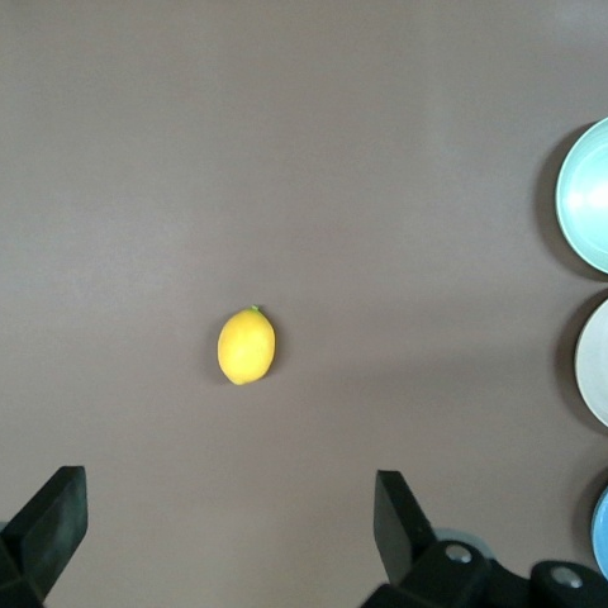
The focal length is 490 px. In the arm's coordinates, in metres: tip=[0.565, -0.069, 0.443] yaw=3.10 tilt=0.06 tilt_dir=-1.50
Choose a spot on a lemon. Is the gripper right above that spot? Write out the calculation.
Lemon: pixel (248, 335)
Where the gripper would land: (256, 353)
Error right in the image ≈ -0.008 m
Error up in the image ≈ 0.021 m
Image right, in the arm's axes = (cos(yaw), sin(yaw)) = (cos(3.10), sin(3.10)) = (-0.999, 0.042)
Image up, in the arm's axes = (-sin(yaw), cos(yaw)) = (-0.042, -0.999)
Move = error right · image right + error up · image up = -0.008 · (-0.999, 0.042) + 0.021 · (-0.042, -0.999) = (0.007, -0.021) m
Target = tip + move = (0.565, -0.069) + (0.007, -0.021) = (0.572, -0.090) m
Distance to move = √(0.007² + (-0.021)²) = 0.022 m
Lined up (within 0.02 m)? 0.022 ≥ 0.02, so no
